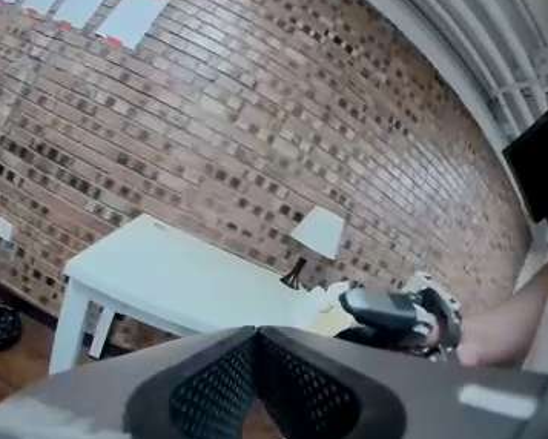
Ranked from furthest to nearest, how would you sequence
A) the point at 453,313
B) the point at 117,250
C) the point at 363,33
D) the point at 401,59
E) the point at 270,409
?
1. the point at 401,59
2. the point at 363,33
3. the point at 117,250
4. the point at 453,313
5. the point at 270,409

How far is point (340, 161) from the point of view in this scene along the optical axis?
111.5cm

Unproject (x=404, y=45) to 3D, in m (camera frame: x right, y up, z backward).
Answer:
(0.838, 1.069, -1.147)

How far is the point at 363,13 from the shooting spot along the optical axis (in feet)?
3.383

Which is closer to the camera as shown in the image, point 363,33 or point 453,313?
point 453,313

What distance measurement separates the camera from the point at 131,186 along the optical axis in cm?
84.2

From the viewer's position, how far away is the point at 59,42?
61.5 centimetres

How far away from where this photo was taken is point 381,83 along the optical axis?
44.41 inches

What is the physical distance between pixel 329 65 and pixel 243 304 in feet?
3.749

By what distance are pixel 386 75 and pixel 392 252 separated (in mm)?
1022

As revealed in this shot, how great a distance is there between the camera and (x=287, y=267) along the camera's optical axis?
112.2 centimetres

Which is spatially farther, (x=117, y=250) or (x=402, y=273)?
(x=402, y=273)

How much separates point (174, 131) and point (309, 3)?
97.3 centimetres

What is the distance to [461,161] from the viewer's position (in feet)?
4.705

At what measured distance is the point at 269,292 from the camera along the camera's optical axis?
31.02 inches

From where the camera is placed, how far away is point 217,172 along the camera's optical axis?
3.102 ft

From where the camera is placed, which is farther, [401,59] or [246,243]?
[401,59]

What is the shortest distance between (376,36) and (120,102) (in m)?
1.400

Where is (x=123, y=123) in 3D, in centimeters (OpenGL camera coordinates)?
(-61.1, 39.4, -78.9)

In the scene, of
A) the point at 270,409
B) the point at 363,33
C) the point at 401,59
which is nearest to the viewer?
the point at 270,409

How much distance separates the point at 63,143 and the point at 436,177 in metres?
2.044

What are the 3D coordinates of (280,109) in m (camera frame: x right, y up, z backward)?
(0.034, 0.494, -0.983)

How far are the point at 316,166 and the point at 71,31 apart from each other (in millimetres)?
1322
